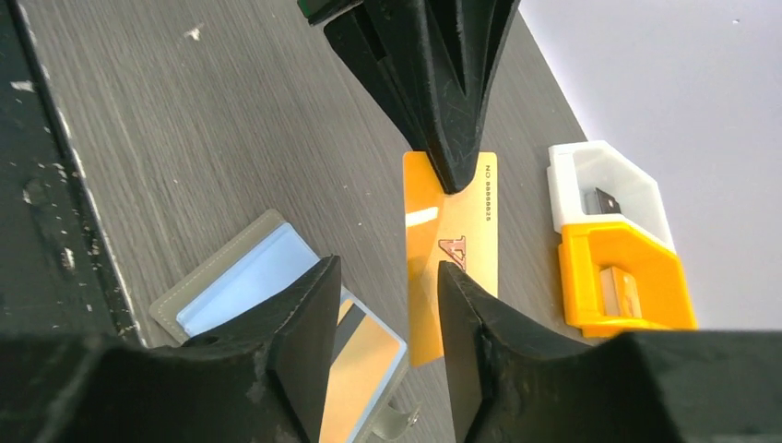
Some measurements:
[INFO] end effector tip to the orange credit card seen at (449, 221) distance: 34 mm.
